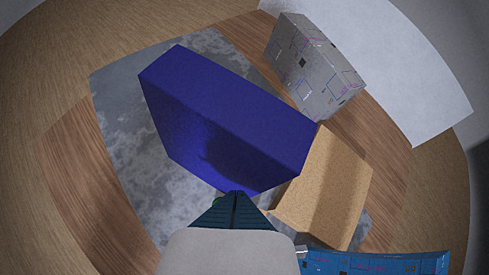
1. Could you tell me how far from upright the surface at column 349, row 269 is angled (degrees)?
0
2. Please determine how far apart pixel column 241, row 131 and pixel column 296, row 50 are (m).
0.28
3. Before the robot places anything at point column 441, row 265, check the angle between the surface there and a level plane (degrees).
1
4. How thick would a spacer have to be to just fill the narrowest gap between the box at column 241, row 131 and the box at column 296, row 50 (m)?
0.16
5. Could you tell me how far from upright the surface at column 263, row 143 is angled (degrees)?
90
